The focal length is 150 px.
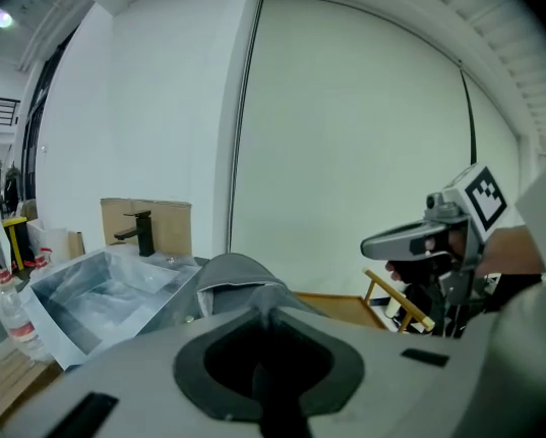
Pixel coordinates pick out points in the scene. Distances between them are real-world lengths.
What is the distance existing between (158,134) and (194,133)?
7.18 inches

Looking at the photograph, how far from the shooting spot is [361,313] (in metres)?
0.518

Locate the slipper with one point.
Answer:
[235,274]

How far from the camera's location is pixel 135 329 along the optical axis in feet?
0.607

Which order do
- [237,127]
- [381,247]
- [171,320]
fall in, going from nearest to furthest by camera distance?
[381,247]
[171,320]
[237,127]

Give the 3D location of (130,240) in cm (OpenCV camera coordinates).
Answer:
(-65.4, 9.2, 53.7)

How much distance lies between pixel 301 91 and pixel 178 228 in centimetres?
83.4

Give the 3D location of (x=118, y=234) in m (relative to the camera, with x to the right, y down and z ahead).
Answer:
(-0.480, 0.042, 0.344)

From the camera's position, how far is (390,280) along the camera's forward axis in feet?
2.638

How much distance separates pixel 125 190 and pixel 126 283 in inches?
16.60

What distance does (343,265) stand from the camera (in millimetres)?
769

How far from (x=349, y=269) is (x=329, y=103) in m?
0.852

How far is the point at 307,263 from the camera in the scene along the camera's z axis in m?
0.759

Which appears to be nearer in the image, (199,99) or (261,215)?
(199,99)

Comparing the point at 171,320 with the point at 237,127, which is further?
the point at 237,127

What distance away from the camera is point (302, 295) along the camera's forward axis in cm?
60.5

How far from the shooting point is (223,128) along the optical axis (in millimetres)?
521

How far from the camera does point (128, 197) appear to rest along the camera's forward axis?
1.758ft
